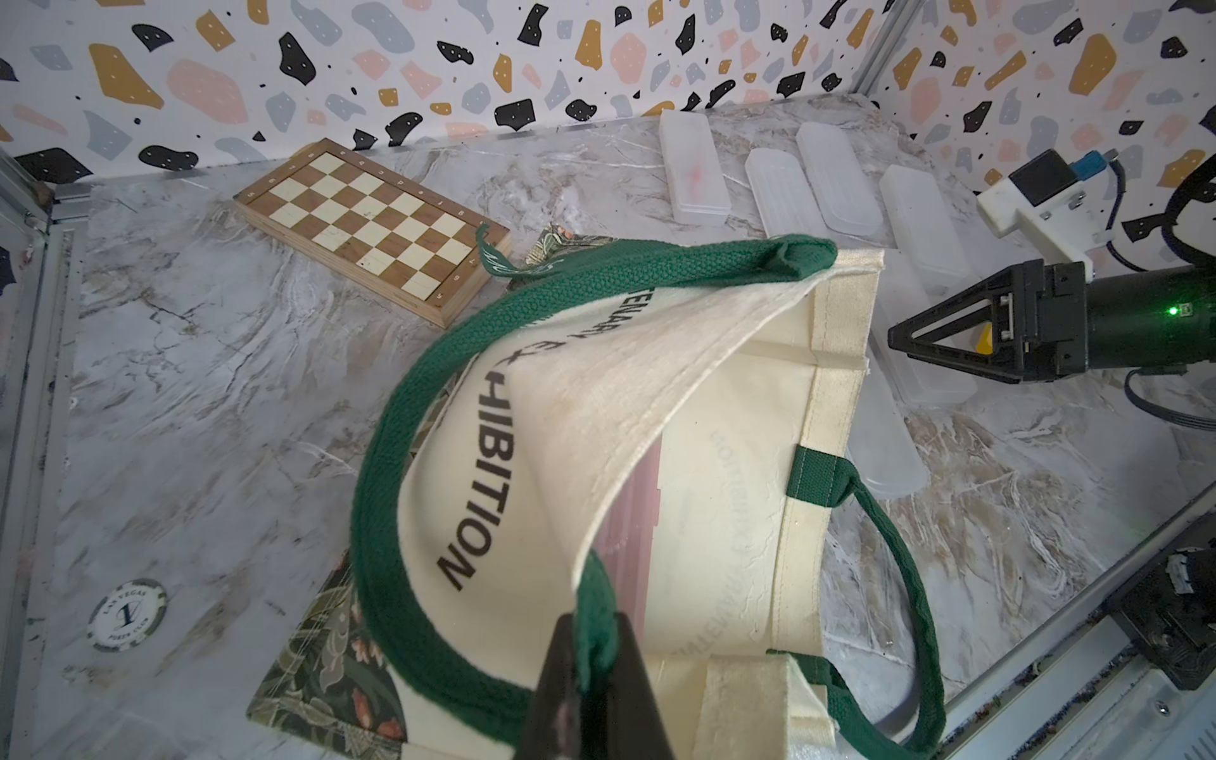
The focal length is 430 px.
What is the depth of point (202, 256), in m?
0.408
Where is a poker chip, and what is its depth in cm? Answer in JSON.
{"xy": [124, 619], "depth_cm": 27.4}
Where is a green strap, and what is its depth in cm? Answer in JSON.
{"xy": [825, 481], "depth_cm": 29.5}
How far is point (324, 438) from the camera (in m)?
0.346
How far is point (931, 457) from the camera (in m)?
0.430
